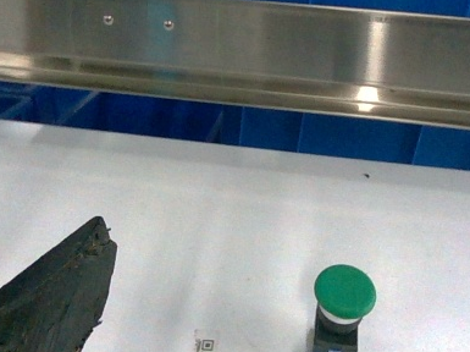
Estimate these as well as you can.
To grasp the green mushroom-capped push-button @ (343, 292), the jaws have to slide right.
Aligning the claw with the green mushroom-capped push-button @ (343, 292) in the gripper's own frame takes 1.4 in right and 6.5 in down.
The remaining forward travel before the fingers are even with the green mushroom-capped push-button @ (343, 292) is 5.1 in.
